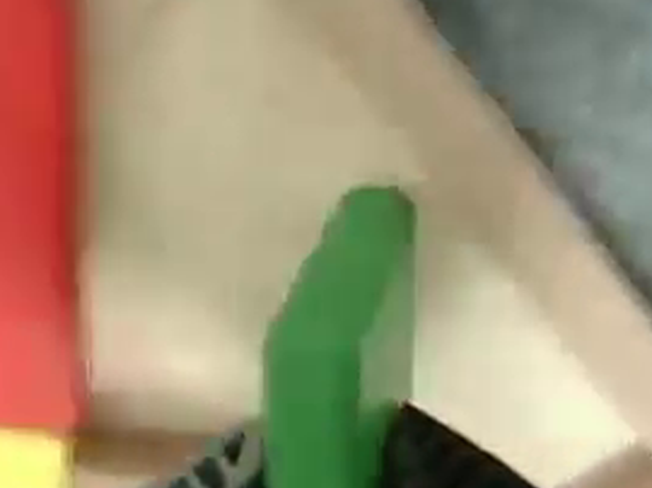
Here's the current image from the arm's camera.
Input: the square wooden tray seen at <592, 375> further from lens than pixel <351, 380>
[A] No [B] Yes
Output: [B]
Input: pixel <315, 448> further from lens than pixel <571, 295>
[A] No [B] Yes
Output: [A]
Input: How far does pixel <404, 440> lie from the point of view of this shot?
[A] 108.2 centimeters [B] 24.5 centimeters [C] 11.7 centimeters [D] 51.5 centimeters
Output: [C]
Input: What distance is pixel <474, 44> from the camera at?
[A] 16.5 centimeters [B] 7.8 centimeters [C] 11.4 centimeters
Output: [C]
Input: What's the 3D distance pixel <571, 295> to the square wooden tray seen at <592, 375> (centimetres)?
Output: 1.1 centimeters
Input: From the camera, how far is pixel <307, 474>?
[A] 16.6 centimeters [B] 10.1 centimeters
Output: [B]
